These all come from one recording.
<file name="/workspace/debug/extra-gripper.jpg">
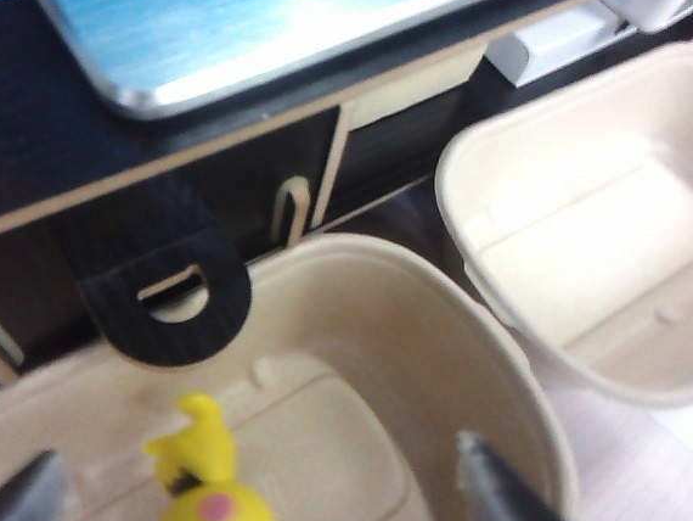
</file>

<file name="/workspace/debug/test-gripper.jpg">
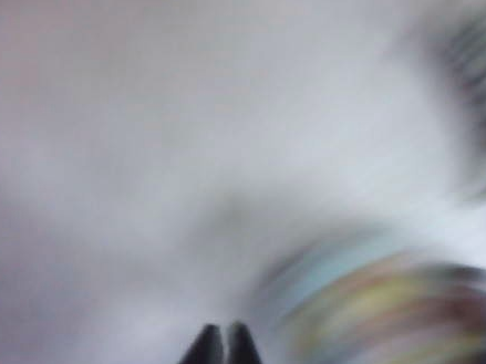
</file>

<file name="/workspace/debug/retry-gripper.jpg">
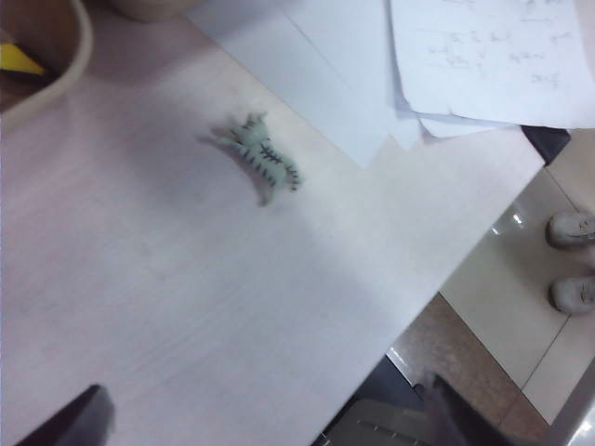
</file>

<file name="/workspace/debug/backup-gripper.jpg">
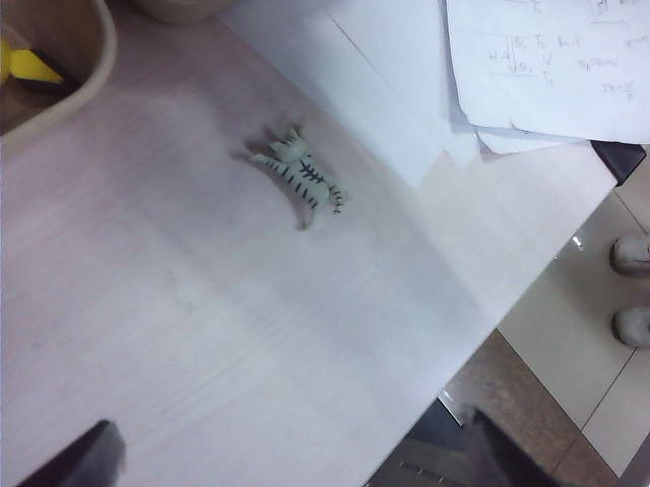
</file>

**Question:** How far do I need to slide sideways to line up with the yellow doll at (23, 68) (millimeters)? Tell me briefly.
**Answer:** Around 139 millimetres left.

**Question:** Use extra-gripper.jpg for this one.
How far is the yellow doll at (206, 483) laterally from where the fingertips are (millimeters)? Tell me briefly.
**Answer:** About 21 millimetres left, I think.

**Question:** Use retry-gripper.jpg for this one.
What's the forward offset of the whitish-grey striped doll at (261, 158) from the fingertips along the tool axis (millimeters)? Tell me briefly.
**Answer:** Something like 188 millimetres.

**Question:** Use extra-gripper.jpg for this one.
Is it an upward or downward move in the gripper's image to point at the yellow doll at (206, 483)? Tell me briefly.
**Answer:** Move down in the image.

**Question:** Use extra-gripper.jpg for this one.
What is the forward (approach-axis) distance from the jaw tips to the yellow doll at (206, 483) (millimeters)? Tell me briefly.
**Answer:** Looks like 35 millimetres.

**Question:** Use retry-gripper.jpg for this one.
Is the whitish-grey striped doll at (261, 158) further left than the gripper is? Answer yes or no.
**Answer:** yes

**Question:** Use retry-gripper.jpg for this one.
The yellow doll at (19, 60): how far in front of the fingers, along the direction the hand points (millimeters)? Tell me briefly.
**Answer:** 172 millimetres forward.

